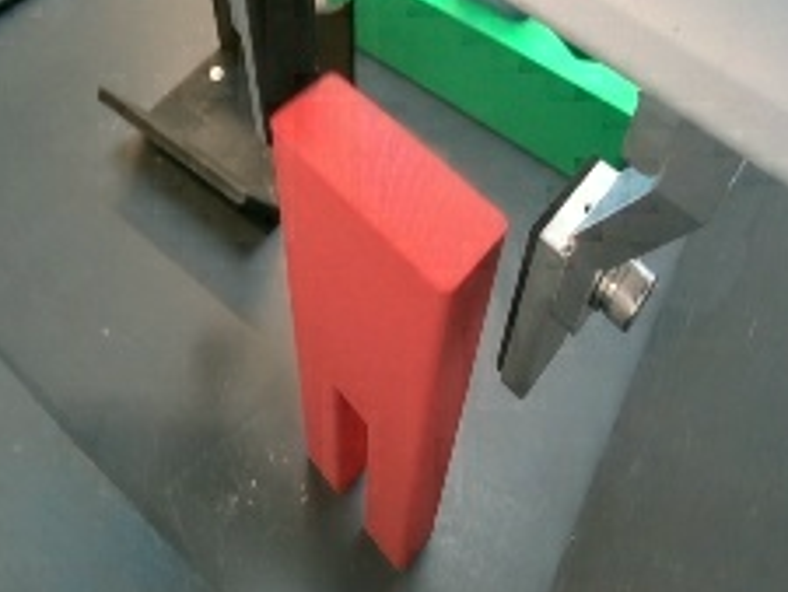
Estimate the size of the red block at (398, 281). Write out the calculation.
Real size ≈ 14.1 cm
Endpoints: (379, 111), (428, 535)
Size in pixels = √((428 − 379)² + (535 − 111)²) = 427 px
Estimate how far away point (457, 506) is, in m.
0.257
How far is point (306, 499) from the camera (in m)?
0.258
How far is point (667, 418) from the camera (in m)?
0.248
